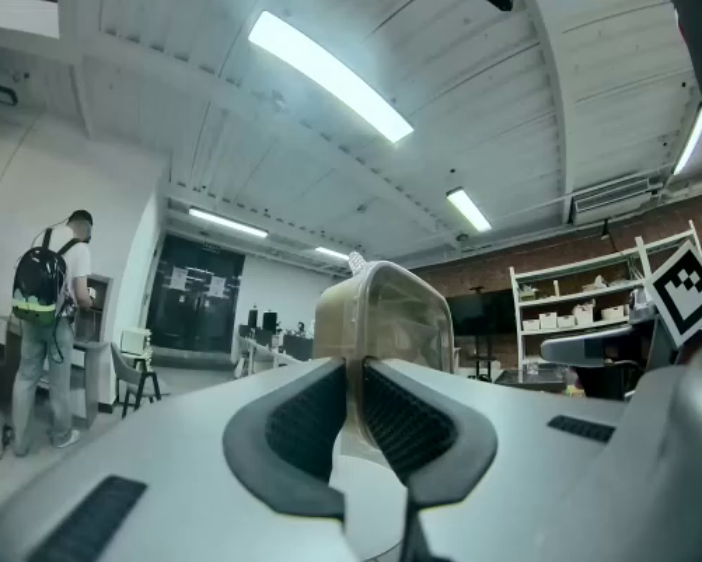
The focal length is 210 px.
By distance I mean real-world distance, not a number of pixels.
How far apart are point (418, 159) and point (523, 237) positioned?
316.8 cm

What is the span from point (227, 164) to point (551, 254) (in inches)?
221.50

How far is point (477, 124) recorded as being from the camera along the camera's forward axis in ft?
5.155

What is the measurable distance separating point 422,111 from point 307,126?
3.659 feet

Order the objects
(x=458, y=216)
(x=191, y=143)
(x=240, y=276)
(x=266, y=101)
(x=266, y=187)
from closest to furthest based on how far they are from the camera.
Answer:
(x=266, y=101) → (x=191, y=143) → (x=266, y=187) → (x=458, y=216) → (x=240, y=276)

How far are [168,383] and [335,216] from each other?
3901mm

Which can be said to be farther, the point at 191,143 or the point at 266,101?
the point at 191,143

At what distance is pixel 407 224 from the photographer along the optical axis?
377.0 cm

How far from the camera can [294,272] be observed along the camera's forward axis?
17.110 ft

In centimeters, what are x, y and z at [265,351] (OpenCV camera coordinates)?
(-126.6, 106.3, 303.2)

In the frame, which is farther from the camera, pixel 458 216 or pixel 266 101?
pixel 458 216

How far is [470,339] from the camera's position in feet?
12.472

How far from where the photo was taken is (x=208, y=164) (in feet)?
7.213

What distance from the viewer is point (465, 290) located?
4.259 m

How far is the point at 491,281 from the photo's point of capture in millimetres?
3939

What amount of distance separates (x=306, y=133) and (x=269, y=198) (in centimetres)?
151.2

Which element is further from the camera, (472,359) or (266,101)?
(472,359)

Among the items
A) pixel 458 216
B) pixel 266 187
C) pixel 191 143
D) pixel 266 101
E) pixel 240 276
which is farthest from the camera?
pixel 240 276

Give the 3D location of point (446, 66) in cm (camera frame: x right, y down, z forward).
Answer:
(74.4, -162.9, 107.8)

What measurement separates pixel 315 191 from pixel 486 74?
241.9cm

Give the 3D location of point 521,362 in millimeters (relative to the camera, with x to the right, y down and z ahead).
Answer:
(2668, 1349, 2772)

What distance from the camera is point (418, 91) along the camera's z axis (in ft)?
4.392

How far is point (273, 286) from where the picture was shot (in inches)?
191.86
